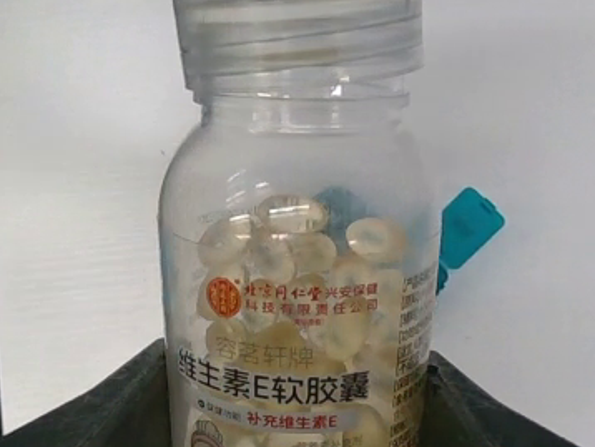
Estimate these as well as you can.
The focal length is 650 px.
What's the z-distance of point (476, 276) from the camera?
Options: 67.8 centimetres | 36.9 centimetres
36.9 centimetres
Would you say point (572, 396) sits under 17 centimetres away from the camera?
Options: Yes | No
No
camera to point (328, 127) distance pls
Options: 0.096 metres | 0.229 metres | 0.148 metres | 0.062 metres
0.096 metres
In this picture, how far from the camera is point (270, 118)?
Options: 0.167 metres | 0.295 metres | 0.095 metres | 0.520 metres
0.095 metres
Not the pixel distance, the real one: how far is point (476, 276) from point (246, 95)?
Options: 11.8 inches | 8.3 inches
11.8 inches
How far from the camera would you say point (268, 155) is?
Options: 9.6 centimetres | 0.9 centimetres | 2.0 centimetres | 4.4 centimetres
9.6 centimetres
